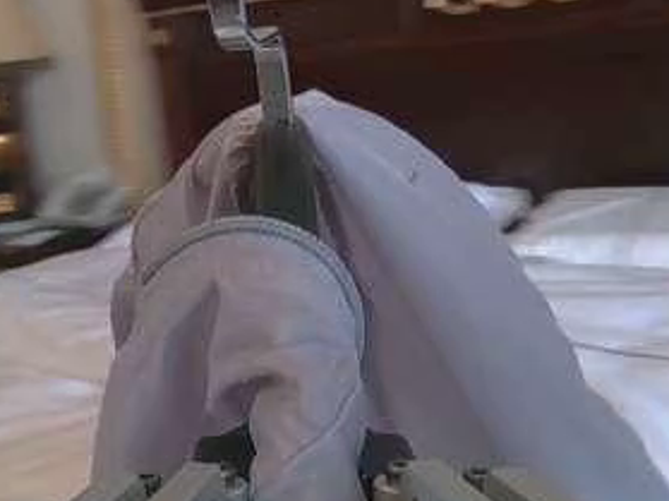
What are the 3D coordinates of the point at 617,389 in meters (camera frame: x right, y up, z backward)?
(0.276, -0.137, -0.963)

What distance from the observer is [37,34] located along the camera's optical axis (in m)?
2.52

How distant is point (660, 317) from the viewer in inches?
43.08

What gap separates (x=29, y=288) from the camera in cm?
153.6

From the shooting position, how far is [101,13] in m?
2.54

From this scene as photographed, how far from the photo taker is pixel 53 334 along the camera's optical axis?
53.66 inches

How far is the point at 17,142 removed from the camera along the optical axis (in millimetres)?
2570

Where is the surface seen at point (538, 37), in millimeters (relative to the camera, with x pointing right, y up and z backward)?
(397, 422, -1901)

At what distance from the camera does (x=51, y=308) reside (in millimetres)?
1435

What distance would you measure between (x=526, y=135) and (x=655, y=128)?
0.825ft

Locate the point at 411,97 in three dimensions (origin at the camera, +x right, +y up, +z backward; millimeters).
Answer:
(163, 335, -2078)

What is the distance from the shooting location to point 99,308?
1.40 metres

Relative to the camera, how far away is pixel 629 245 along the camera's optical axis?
1446 millimetres
